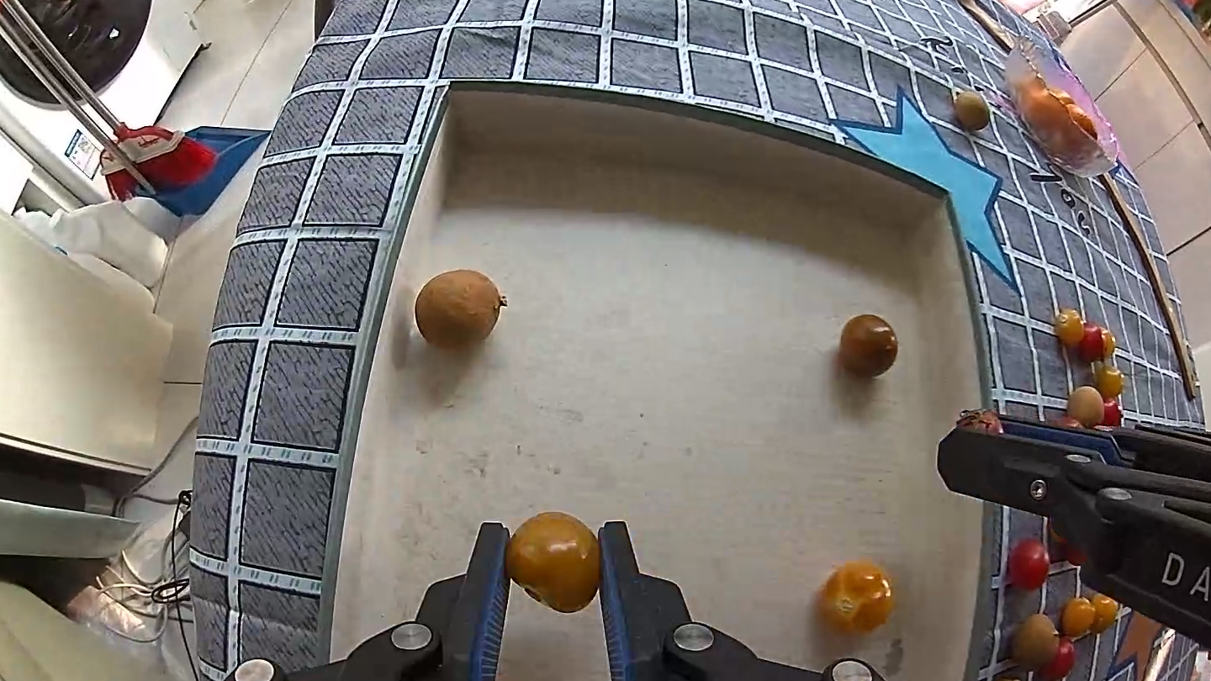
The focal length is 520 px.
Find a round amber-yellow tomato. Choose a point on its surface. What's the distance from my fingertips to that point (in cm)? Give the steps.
Where the fingertips would meet: at (553, 538), depth ~ 13.1 cm
Round amber-yellow tomato: at (553, 560), depth ~ 10.5 cm
Ahead = object depth - fingertip depth = 10.5 - 13.1 = -2.6 cm
Right of the fingertips ~ 0.0 cm
Down from the fingertips ~ -0.2 cm
Distance = sqrt(ahead**2 + right**2 + down**2) = sqrt((-2.6)**2 + 0.0**2 + (-0.2)**2) = 2.6 cm
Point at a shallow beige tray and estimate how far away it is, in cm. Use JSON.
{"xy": [684, 182], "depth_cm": 18.5}
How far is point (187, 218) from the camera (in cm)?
78.2
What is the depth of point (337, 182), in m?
0.18
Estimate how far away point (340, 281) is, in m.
0.17
